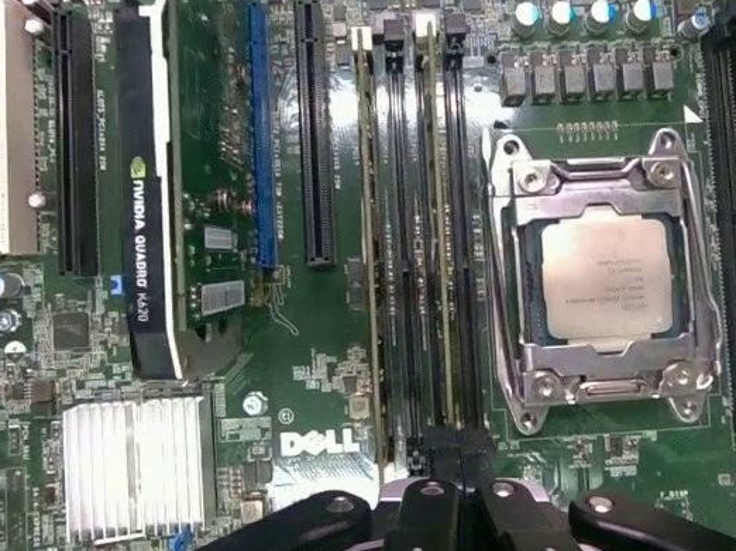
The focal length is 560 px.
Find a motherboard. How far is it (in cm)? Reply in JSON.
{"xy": [323, 355], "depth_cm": 19.1}
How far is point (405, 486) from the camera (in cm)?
11.7
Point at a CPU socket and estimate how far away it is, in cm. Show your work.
Position in the image: (602, 278)
Endpoints: (490, 284), (709, 268)
Span in the image = sqrt((709 - 490)^2 + (284 - 268)^2) = 220 px
Actual span: about 7.6 cm
Distance from the camera = focal length * actual span / span in the image = 560 * 7.6 / 220 = 19.3 cm
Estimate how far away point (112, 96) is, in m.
0.193
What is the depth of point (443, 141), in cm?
19.4
